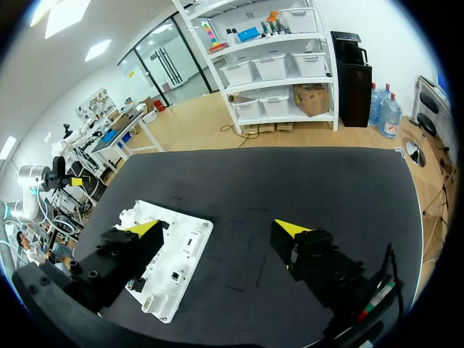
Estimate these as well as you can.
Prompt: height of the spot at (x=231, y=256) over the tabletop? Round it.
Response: approx. 0cm

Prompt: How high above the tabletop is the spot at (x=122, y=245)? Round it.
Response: approx. 22cm

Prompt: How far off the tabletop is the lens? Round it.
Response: approx. 27cm

